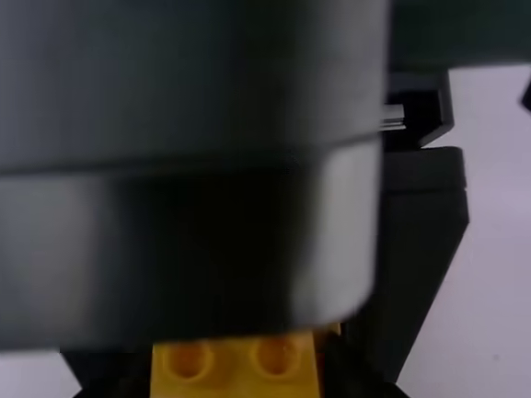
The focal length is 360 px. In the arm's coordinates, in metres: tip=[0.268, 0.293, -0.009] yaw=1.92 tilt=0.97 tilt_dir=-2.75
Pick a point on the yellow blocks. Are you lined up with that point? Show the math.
Yellow blocks: pixel (236, 390)
Going straight down, the gripper lands at: (240, 356)
Error right in the image ≈ 0.001 m
Error up in the image ≈ -0.010 m
Image right, in the arm's axes = (cos(yaw), sin(yaw)) = (cos(1.92), sin(1.92)) = (-0.342, 0.940)
Image up, in the arm's axes = (-sin(yaw), cos(yaw)) = (-0.940, -0.342)
Move = error right · image right + error up · image up = 0.001 · (-0.342, 0.940) + (-0.010) · (-0.940, -0.342) = (0.009, 0.004) m
Target = tip + move = (0.268, 0.293) + (0.009, 0.004) = (0.277, 0.297) m
Distance to move = √(0.009² + 0.004²) = 0.010 m
Lined up (within 0.02 m)? 0.010 < 0.02, so yes
